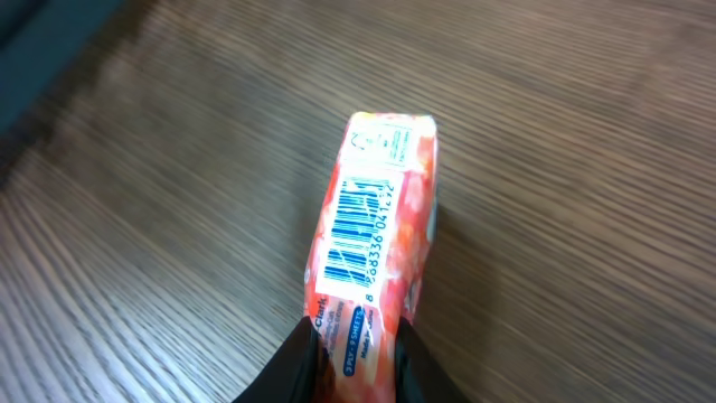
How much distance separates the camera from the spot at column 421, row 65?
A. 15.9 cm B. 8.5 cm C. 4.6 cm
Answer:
A
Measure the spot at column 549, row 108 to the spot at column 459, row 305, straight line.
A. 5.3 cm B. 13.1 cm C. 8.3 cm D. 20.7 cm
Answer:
C
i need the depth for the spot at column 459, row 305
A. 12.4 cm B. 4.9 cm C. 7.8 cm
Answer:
A
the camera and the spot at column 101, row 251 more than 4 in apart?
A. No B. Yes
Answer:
B
